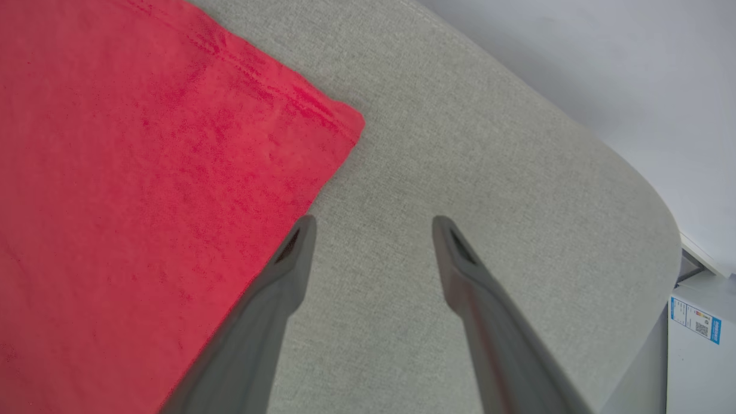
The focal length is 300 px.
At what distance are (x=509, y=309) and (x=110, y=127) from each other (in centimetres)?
21.9

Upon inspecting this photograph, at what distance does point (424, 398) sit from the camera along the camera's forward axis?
0.24 m

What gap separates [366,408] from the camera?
0.764 feet

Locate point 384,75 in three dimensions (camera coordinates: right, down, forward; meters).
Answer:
(0.011, -0.089, 0.197)

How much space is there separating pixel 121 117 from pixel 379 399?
26.7cm

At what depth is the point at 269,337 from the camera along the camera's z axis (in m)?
0.07

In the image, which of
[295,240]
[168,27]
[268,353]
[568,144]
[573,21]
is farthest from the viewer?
[573,21]

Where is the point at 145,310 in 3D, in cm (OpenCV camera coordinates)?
(-14.2, 6.6, 18.2)

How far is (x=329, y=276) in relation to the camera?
203mm

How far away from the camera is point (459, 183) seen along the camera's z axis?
0.22m

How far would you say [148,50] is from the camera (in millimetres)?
163

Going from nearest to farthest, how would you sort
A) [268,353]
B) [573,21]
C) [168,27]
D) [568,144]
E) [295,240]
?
1. [268,353]
2. [295,240]
3. [168,27]
4. [568,144]
5. [573,21]

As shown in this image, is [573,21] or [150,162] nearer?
[150,162]

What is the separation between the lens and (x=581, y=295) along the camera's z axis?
0.26m

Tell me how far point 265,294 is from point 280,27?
0.17 metres

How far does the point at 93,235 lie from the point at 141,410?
4.95 inches

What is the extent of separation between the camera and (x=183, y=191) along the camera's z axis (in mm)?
177

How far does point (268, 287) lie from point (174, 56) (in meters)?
0.17

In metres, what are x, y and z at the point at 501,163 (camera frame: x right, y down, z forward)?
(0.103, -0.034, 0.225)

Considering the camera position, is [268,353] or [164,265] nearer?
[268,353]

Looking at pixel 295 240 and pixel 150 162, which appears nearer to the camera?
pixel 295 240

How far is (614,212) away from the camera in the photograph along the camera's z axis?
249 millimetres

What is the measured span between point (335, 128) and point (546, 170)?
171mm
